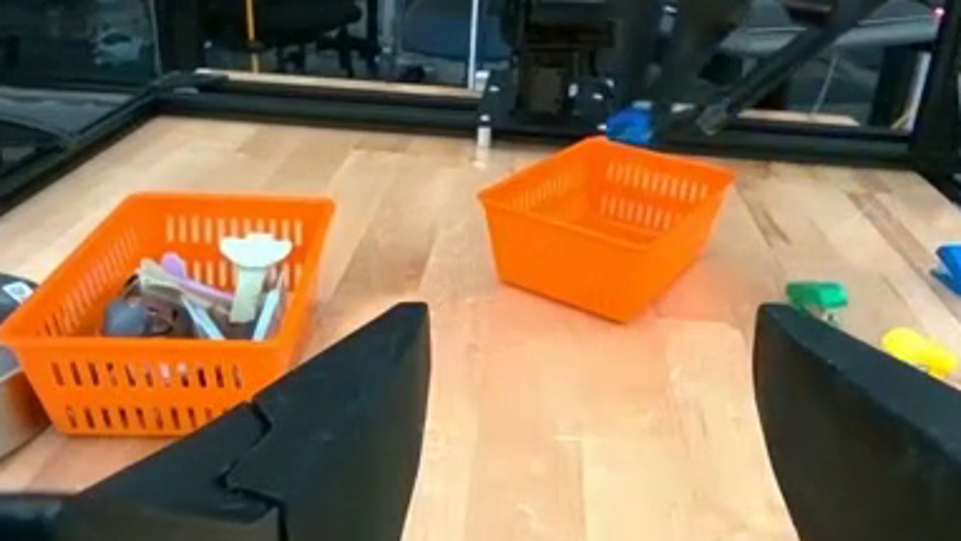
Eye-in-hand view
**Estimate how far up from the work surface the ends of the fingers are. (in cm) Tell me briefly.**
To bring its tips level with the work surface, the hand must descend 18.7 cm.

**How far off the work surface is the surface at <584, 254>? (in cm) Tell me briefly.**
Relative to the work surface, the height of the surface at <584, 254> is 4.1 cm.

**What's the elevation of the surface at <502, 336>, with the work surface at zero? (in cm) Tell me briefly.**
The surface at <502, 336> is 0.0 cm above the work surface.

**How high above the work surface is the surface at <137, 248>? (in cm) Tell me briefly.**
The surface at <137, 248> is 3.4 cm above the work surface.

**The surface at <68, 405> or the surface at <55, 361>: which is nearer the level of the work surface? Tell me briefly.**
The one that's lower is the surface at <68, 405>.

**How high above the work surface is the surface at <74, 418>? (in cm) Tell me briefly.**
The surface at <74, 418> is 1.5 cm above the work surface.

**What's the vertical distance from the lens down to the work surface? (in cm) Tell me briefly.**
The camera is 24.7 cm above the work surface.

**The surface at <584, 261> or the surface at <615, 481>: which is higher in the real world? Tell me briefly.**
Of the surface at <584, 261> and the surface at <615, 481>, the surface at <584, 261> is higher.

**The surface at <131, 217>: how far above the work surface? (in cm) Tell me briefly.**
Measured up from the work surface, the surface at <131, 217> is at 5.0 cm.

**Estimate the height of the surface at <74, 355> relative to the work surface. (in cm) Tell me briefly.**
Measured up from the work surface, the surface at <74, 355> is at 5.3 cm.

